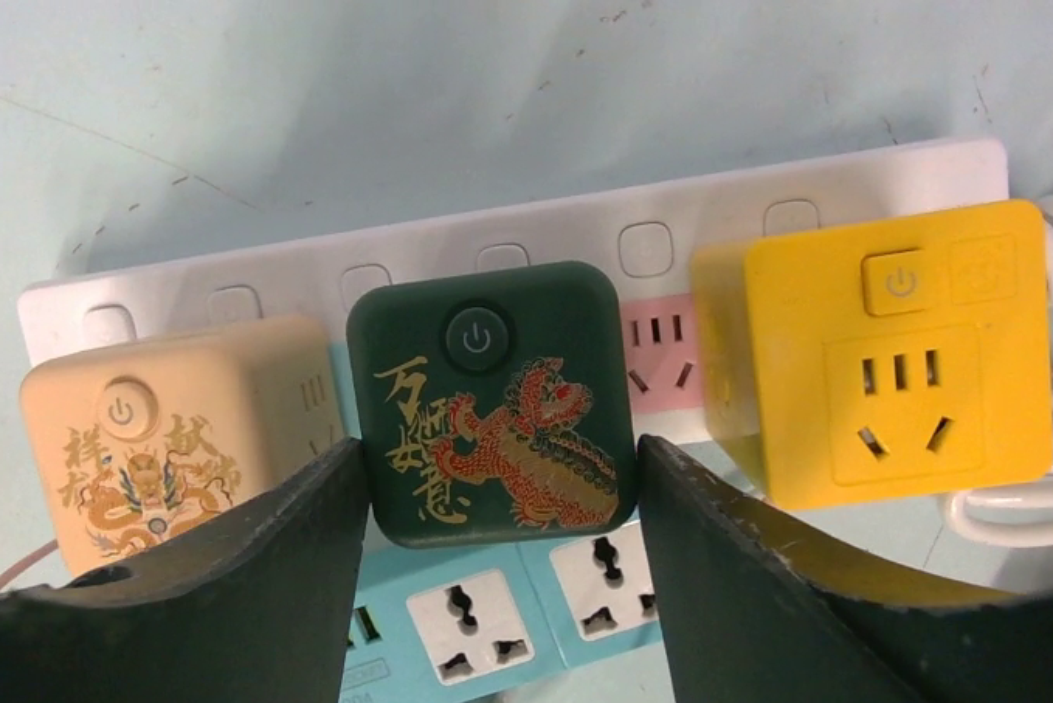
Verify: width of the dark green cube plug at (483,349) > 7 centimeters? No.
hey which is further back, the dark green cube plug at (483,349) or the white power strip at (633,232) The white power strip.
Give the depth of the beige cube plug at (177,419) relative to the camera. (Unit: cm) 14.7 centimeters.
